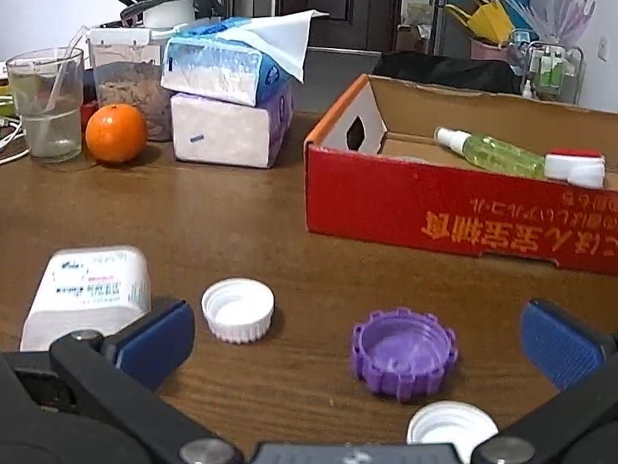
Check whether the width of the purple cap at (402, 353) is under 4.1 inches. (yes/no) Yes.
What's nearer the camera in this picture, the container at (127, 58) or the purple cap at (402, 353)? Closer: the purple cap
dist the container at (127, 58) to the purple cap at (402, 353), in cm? Around 41.5 centimeters, point to point.
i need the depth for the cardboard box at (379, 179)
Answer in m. The depth is 0.354 meters.
